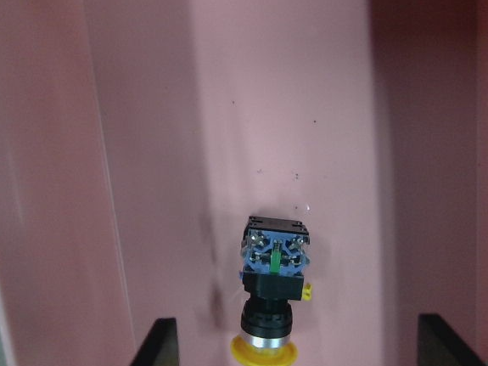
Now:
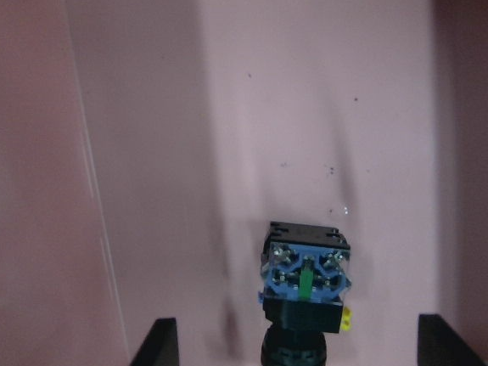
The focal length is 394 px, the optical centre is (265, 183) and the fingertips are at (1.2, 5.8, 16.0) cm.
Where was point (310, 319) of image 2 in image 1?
[278, 290]
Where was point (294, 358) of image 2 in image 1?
[267, 320]
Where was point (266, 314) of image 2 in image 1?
[244, 287]
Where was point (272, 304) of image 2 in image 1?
[250, 278]
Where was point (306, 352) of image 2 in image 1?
[276, 316]
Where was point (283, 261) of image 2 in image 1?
[257, 244]
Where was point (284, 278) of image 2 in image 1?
[259, 258]
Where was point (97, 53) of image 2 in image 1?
[114, 84]
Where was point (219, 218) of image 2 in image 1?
[208, 214]
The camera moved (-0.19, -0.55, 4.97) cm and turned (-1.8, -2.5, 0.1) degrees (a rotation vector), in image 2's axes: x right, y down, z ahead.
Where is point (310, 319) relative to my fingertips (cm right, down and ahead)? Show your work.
Match in image 1: (278, 290)
Lens distortion: small
Without the rotation = (278, 290) rotated by (1.8, 2.5, -0.1) degrees = (295, 277)
Parallax in y = 277 - 319 = -42 px
Pixels from centre = 277 - 183 = 94 px
Depth = (focal length · move down - pixels from centre · move ahead) / parallax = (394 · (-0.55) - 94 · 4.97) / (-42) = (-216.7 - 467.18) / (-42) = -683.88 / (-42) = 16.3 cm
Right of the camera = (x - centre x) · depth / focal length = (310 - 265) · 16.3 / 394 = 1.9 cm
Down from the camera = (y - centre y) · depth / focal length = (319 - 183) · 16.3 / 394 = 5.6 cm
From the fingertips = (right, down, depth) - fingertips = (1.9, 5.6, 16.3) - (1.2, 5.8, 16.0) = (0.7, -0.2, 0.3) cm
Between the fingers? yes
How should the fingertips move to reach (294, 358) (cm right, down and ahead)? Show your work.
Match in image 1: (267, 320)
Lens distortion: small
Without the rotation = (267, 320) rotated by (1.8, 2.5, -0.1) degrees = (284, 306)
Parallax in y = 306 - 358 = -52 px
Pixels from centre = 306 - 183 = 123 px
Depth = (focal length · move down - pixels from centre · move ahead) / parallax = (394 · (-0.55) - 123 · 4.97) / (-52) = (-216.7 - 611.31) / (-52) = -828.01 / (-52) = 15.9 cm
Right of the camera = (x - centre x) · depth / focal length = (294 - 265) · 15.9 / 394 = 1.2 cm
Down from the camera = (y - centre y) · depth / focal length = (358 - 183) · 15.9 / 394 = 7.1 cm
From the fingertips = (right, down, depth) - fingertips = (1.2, 7.1, 15.9) - (1.2, 5.8, 16.0) = (0.0, 1.3, -0.1) cm
Between the fingers? maybe
